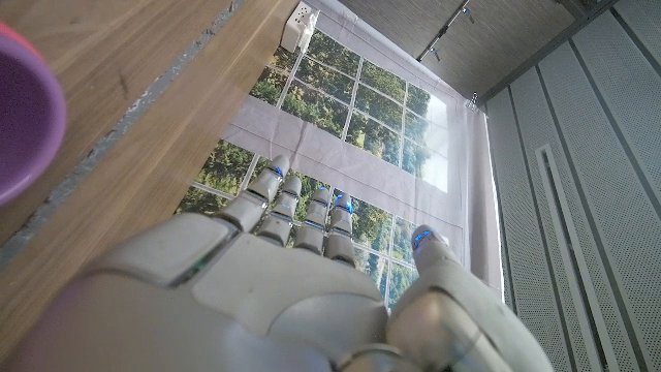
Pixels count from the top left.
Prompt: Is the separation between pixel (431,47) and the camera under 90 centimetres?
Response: no

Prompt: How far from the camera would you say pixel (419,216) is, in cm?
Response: Around 69.0 centimetres.

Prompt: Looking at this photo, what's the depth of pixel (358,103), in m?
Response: Pixel (358,103) sits about 0.753 metres away.

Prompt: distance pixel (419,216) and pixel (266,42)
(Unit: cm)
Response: Best guess: 59.8 centimetres.

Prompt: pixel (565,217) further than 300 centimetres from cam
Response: no

